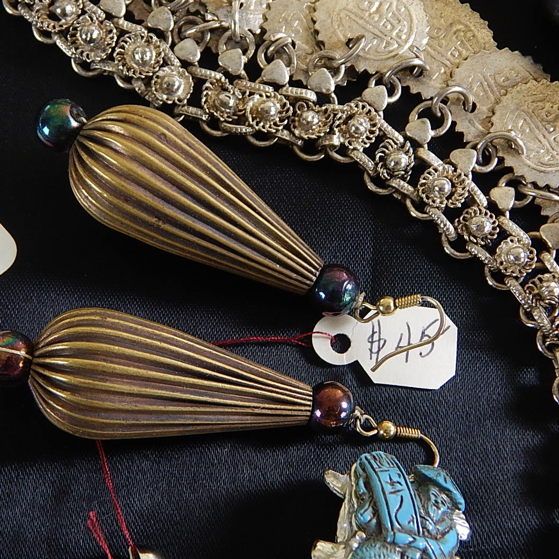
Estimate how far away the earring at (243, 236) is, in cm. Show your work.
Edge pixels: (44, 109), (409, 351)
True span ≈ 7.1 cm
Span in the image = √((409 − 44)² + (351 − 109)²) = 438 px
Focal length ≈ 1690 px
Depth = focal length × true span / span in the image = 1690 × 7.1 / 438 = 27.4 cm
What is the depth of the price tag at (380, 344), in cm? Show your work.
Edge pixels: (311, 338), (456, 351)
True span ≈ 2.4 cm
Span in the image = √((456 − 311)² + (351 − 338)²) = 146 px
Depth = focal length × true span / span in the image = 1690 × 2.4 / 146 = 27.8 cm
